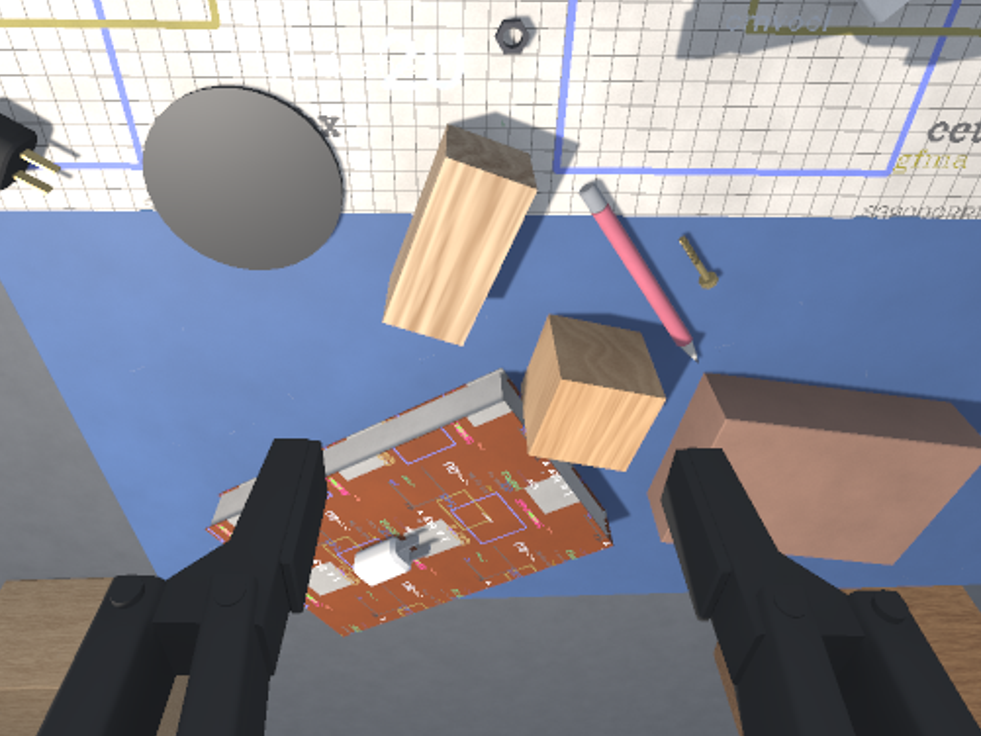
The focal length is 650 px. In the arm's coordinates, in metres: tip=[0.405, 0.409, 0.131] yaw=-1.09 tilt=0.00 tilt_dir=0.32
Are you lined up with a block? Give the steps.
Block: at (459, 235)
Spot straight below the gripper: (476, 120)
Error right in the image ≈ -0.007 m
Error up in the image ≈ -0.039 m
Image right, in the arm's axes = (cos(yaw), sin(yaw)) = (cos(-1.09), sin(-1.09)) = (0.462, -0.887)
Image up, in the arm's axes = (-sin(yaw), cos(yaw)) = (0.887, 0.462)
Move = error right × image right + error up × image up = -0.007 × (0.462, -0.887) + (-0.039) × (0.887, 0.462) = (-0.038, -0.012) m
Target = tip + move = (0.405, 0.409) + (-0.038, -0.012) = (0.367, 0.397) m
Distance to move = √((-0.038)² + (-0.012)²) = 0.040 m
Lined up (within 0.02 m)? 0.040 ≥ 0.02, so no
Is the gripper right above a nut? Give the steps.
Nut: at (517, 46)
Spot straight below the gripper: (476, 120)
Error right in the image ≈ 0.017 m
Error up in the image ≈ 0.034 m
Image right, in the arm's axes = (cos(yaw), sin(yaw)) = (cos(-1.09), sin(-1.09)) = (0.462, -0.887)
Image up, in the arm's axes = (-sin(yaw), cos(yaw)) = (0.887, 0.462)
Move = error right × image right + error up × image up = 0.017 × (0.462, -0.887) + 0.034 × (0.887, 0.462) = (0.038, 0.001) m
Target = tip + move = (0.405, 0.409) + (0.038, 0.001) = (0.443, 0.410) m
Distance to move = √(0.038² + 0.001²) = 0.038 m
Lined up (within 0.02 m)? 0.038 ≥ 0.02, so no
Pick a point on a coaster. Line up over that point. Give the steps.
Coaster: at (243, 177)
Spot straight below the gripper: (476, 120)
Error right in the image ≈ -0.111 m
Error up in the image ≈ -0.030 m
Image right, in the arm's axes = (cos(yaw), sin(yaw)) = (cos(-1.09), sin(-1.09)) = (0.462, -0.887)
Image up, in the arm's axes = (-sin(yaw), cos(yaw)) = (0.887, 0.462)
Move = error right × image right + error up × image up = -0.111 × (0.462, -0.887) + (-0.030) × (0.887, 0.462) = (-0.078, 0.085) m
Target = tip + move = (0.405, 0.409) + (-0.078, 0.085) = (0.327, 0.494) m
Distance to move = √((-0.078)² + 0.085²) = 0.115 m
Lined up already (within 0.02 m)? 0.115 ≥ 0.02, so no
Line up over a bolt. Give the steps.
Bolt: at (705, 276)
Spot straight below the gripper: (476, 120)
Error right in the image ≈ 0.124 m
Error up in the image ≈ -0.080 m
Image right, in the arm's axes = (cos(yaw), sin(yaw)) = (cos(-1.09), sin(-1.09)) = (0.462, -0.887)
Image up, in the arm's axes = (-sin(yaw), cos(yaw)) = (0.887, 0.462)
Move = error right × image right + error up × image up = 0.124 × (0.462, -0.887) + (-0.080) × (0.887, 0.462) = (-0.014, -0.147) m
Target = tip + move = (0.405, 0.409) + (-0.014, -0.147) = (0.391, 0.262) m
Distance to move = √((-0.014)² + (-0.147)²) = 0.148 m
Lined up already (within 0.02 m)? 0.148 ≥ 0.02, so no
